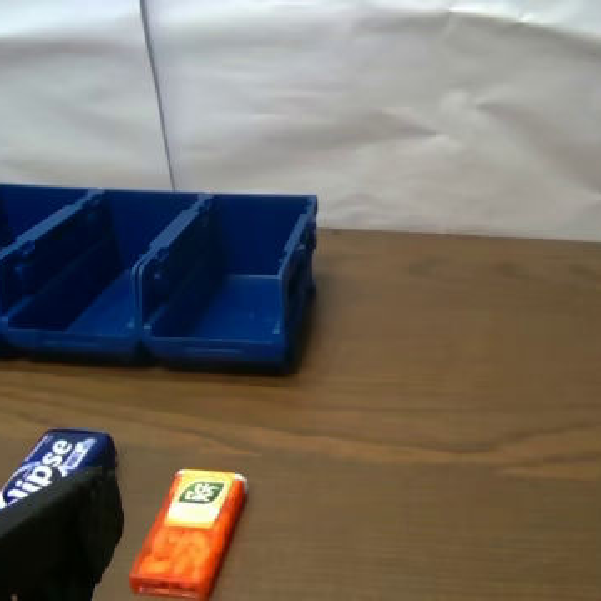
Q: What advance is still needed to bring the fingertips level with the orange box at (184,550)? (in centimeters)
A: 9.5
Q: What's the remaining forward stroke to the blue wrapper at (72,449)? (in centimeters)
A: 14.5
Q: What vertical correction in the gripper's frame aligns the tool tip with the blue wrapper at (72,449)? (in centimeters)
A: down 13.4
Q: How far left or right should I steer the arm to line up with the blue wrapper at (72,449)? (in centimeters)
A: left 16.9
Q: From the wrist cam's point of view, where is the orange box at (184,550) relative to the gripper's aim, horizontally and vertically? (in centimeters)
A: left 9.3, then down 14.7
